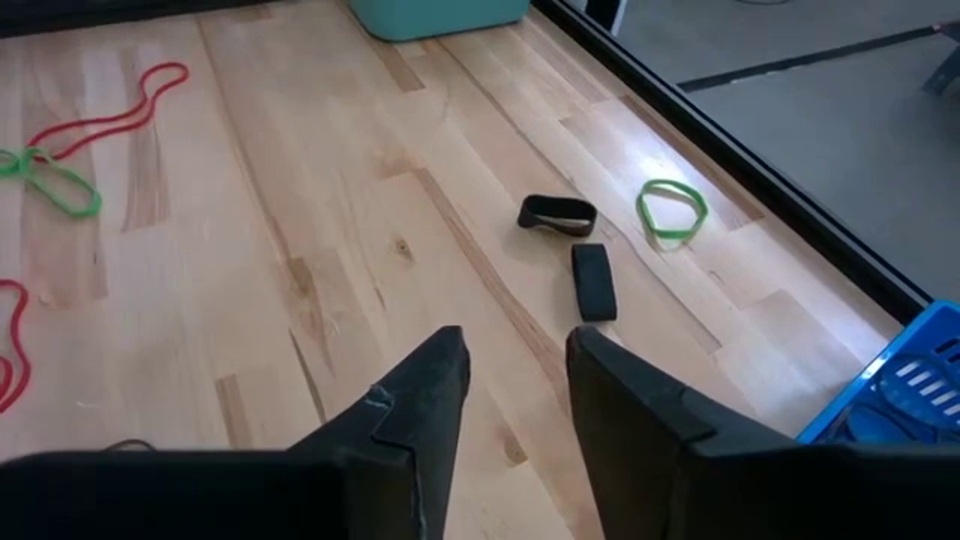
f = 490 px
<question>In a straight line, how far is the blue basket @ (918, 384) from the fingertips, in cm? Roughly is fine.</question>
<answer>around 31 cm</answer>
